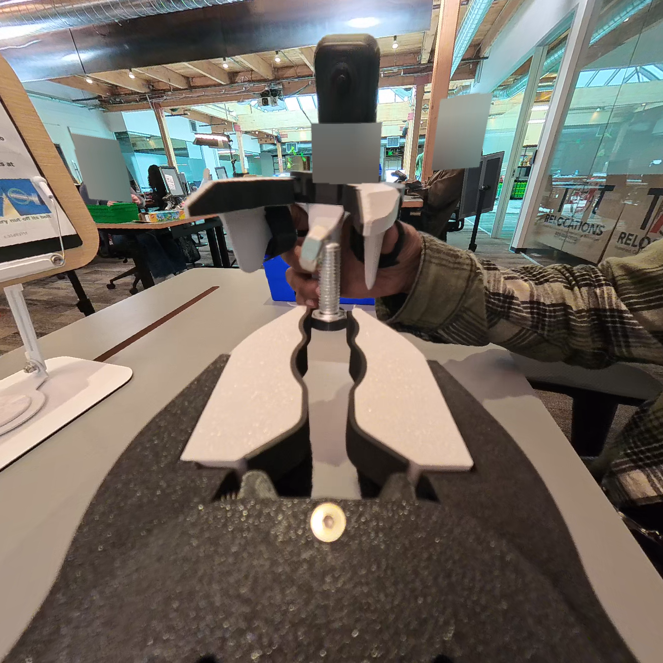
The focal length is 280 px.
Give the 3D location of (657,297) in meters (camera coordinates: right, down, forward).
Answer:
(0.321, -0.034, 0.274)

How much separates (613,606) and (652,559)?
0.12 metres

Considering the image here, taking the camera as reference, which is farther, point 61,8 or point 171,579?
point 61,8

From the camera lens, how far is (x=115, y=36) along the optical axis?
144.98 inches

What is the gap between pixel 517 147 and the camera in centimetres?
406.2

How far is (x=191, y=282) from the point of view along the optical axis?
72.8cm

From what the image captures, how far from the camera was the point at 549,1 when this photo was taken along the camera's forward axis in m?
3.25

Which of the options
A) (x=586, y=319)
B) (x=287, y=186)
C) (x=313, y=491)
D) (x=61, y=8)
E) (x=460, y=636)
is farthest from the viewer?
(x=61, y=8)

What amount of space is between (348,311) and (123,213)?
2.70 m

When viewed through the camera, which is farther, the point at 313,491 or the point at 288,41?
the point at 288,41

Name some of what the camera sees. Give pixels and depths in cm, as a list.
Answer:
- nut [329,317]: 12.5 cm

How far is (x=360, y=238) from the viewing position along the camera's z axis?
0.630 feet

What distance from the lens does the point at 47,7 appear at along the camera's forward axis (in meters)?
3.19

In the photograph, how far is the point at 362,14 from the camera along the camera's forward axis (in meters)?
3.15

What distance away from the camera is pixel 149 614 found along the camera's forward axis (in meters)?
0.04

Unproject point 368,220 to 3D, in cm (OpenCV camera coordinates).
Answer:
(1.6, -4.9, 12.1)

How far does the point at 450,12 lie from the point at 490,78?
8.733 feet

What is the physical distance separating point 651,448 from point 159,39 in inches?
225.85
